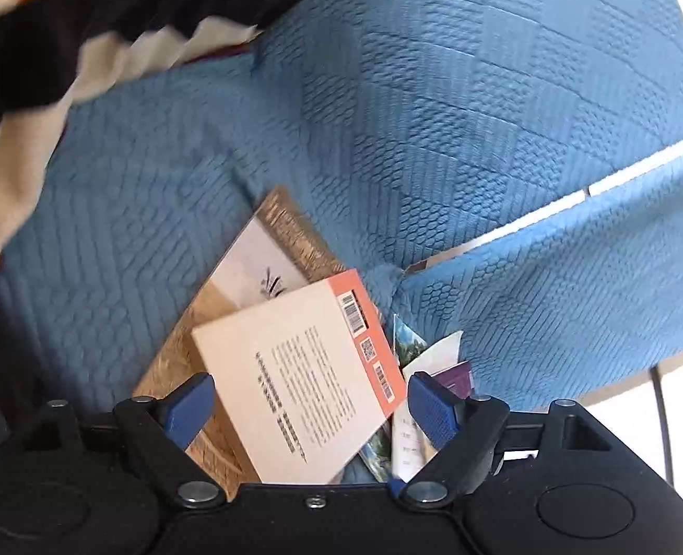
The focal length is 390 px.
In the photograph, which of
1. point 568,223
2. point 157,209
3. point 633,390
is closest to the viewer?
point 157,209

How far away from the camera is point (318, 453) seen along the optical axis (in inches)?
10.42

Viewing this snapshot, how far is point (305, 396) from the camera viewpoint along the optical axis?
0.274m

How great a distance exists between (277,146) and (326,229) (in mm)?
106

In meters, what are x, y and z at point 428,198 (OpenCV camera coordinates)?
(0.109, -0.098, 0.470)

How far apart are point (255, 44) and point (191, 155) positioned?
194 mm

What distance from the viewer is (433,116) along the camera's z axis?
1.350 ft

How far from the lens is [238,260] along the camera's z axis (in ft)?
0.969

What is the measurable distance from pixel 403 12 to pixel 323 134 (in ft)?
0.572

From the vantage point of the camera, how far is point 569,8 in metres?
0.293

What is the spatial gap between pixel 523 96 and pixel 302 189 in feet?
0.901

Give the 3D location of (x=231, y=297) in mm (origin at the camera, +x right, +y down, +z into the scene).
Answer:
(-81, 14, 279)

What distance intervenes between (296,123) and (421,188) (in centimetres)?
16.9

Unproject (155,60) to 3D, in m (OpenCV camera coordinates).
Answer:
(-0.153, -0.185, 0.265)

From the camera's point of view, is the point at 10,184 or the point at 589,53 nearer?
the point at 10,184

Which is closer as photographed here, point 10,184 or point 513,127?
point 10,184

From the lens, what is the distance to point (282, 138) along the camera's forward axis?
413 millimetres

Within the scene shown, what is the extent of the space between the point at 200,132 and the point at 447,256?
34.3 centimetres

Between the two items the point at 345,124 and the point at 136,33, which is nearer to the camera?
the point at 136,33

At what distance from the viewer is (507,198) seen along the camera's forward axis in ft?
1.444

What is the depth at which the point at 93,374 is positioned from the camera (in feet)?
0.602

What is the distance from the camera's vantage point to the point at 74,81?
147mm

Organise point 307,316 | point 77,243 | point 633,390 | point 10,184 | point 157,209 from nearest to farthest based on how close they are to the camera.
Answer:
point 10,184
point 77,243
point 157,209
point 307,316
point 633,390
